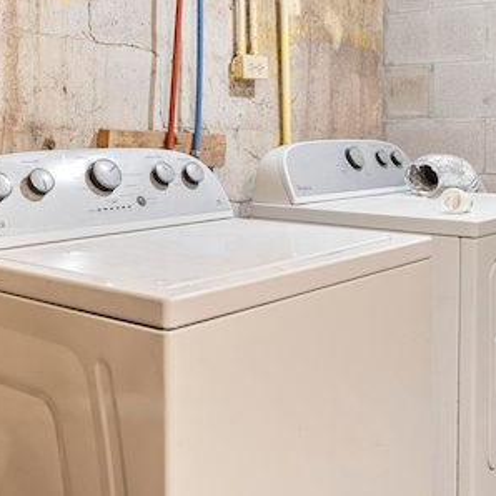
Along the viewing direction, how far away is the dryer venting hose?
2.29 m

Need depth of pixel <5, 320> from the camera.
1.42 m

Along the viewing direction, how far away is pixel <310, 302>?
1.42 m

